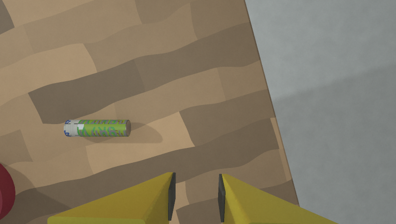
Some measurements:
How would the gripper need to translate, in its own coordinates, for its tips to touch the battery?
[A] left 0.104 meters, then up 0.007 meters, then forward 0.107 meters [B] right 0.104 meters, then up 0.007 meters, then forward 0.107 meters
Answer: A
